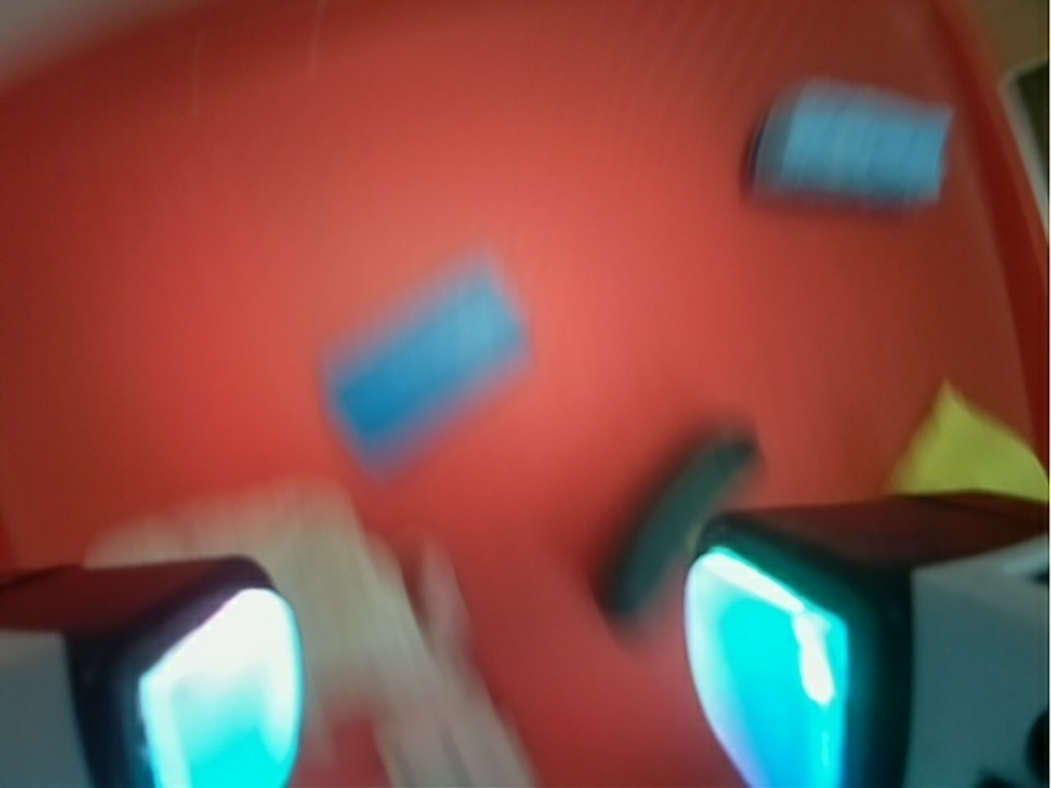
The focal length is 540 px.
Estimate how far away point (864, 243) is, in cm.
19.0
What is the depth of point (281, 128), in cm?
17.3
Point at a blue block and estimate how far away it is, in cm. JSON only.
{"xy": [396, 381], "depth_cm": 17.7}
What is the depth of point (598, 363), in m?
0.183
